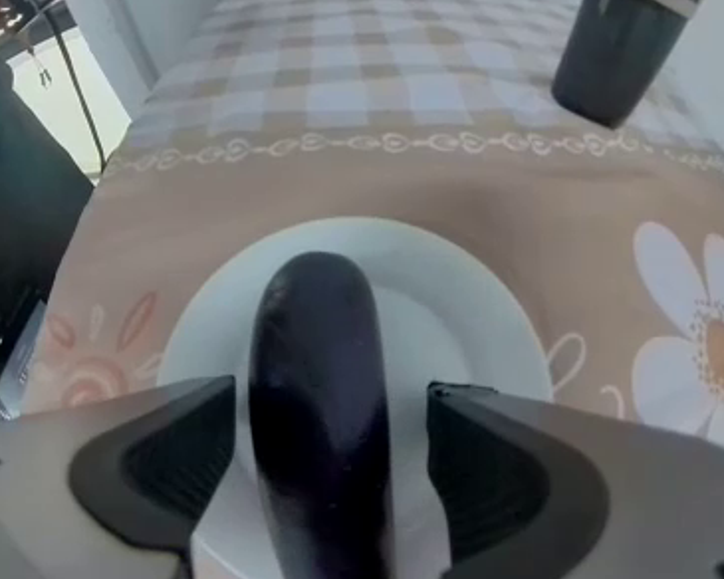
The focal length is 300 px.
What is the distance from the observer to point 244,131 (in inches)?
6.94

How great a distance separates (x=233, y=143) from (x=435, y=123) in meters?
0.14

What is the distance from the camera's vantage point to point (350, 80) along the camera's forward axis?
20.0cm

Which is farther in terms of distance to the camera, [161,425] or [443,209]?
[443,209]

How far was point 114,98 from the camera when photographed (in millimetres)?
525

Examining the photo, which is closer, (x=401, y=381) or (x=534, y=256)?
(x=401, y=381)

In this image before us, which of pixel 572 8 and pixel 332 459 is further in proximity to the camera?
pixel 572 8

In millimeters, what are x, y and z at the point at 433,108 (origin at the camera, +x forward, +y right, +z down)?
(188, 54, -128)

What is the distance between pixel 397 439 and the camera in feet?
0.40

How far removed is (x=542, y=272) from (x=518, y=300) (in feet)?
0.07

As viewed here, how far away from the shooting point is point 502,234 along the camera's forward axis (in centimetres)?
15.0

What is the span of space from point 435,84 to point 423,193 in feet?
0.39

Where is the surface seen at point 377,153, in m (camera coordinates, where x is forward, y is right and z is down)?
(0.169, 0.011, -0.082)

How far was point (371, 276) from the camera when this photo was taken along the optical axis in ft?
0.44

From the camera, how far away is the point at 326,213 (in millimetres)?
152

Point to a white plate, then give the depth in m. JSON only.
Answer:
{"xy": [486, 312], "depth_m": 0.126}

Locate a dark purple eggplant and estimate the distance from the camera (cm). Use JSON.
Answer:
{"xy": [318, 470], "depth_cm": 9.1}

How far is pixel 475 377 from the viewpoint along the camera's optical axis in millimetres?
122

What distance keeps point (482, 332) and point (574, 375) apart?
5.1cm
